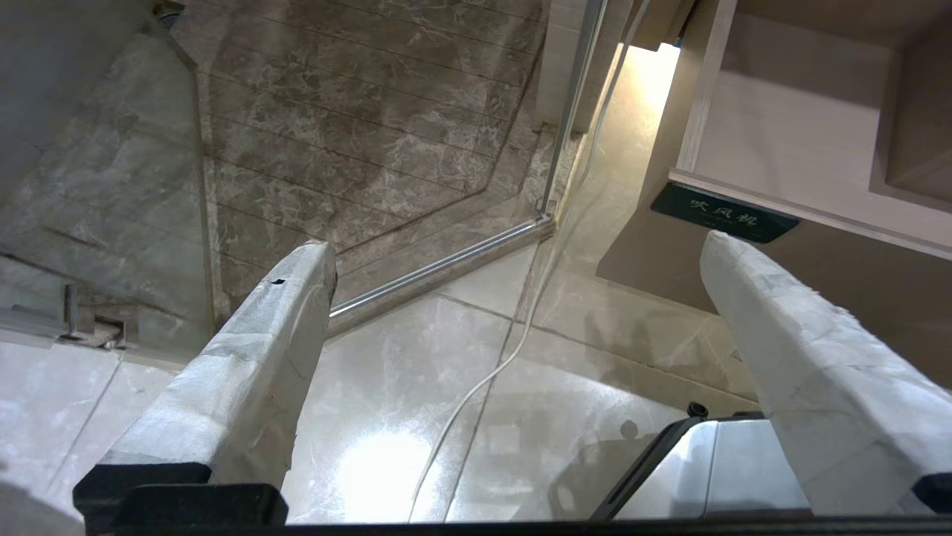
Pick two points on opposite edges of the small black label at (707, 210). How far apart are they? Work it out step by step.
Physical span ~ 9.2 cm
Edges: (657, 195), (785, 233)
Span in the image = sqrt((785 - 657)**2 + (233 - 195)**2) = 134 px
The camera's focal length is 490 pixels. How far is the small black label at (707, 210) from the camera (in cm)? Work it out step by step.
Distance = focal length * physical span / span in the image = 490 * 9.2 / 134 = 33.6 cm
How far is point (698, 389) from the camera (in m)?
0.69
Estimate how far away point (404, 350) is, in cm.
70.1
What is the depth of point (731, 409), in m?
0.68
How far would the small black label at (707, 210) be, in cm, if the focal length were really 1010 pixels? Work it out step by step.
Distance = focal length * physical span / span in the image = 1010 * 9.2 / 134 = 69.3 cm
